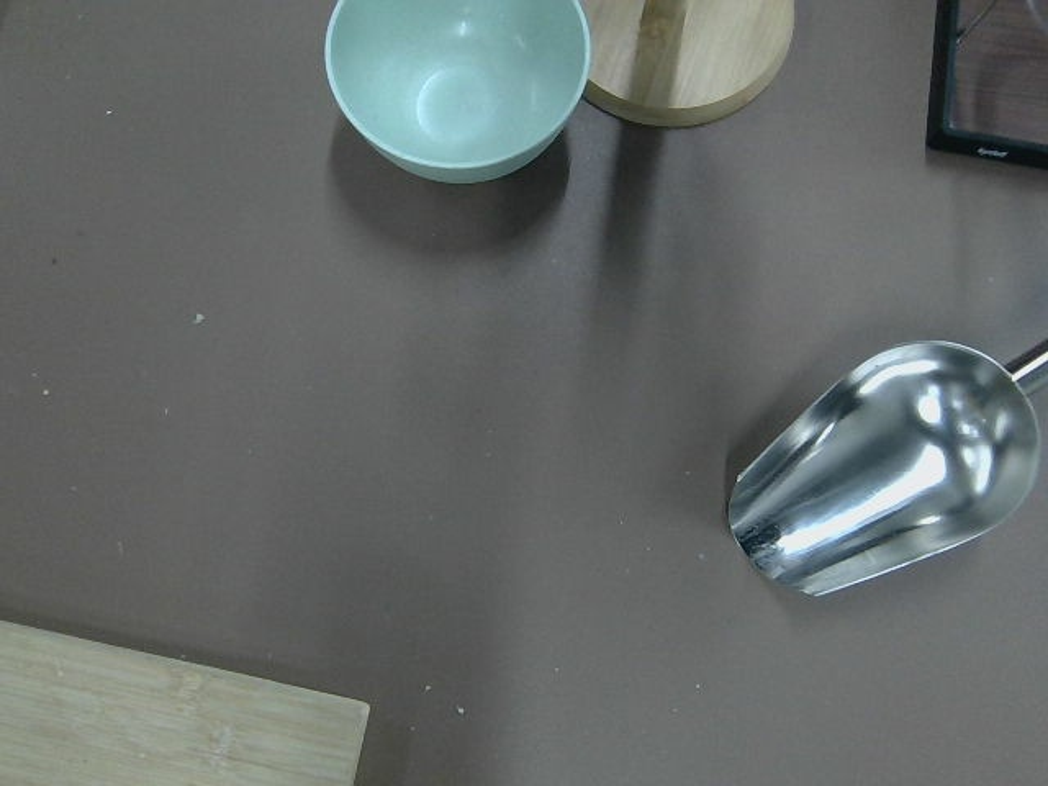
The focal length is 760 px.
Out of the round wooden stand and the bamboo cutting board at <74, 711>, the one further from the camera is the round wooden stand.
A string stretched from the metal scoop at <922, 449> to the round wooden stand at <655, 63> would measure 25 cm.
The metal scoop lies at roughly 37 cm from the camera.
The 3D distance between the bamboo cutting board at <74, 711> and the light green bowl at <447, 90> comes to 37 cm.
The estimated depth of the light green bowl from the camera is 43 cm.
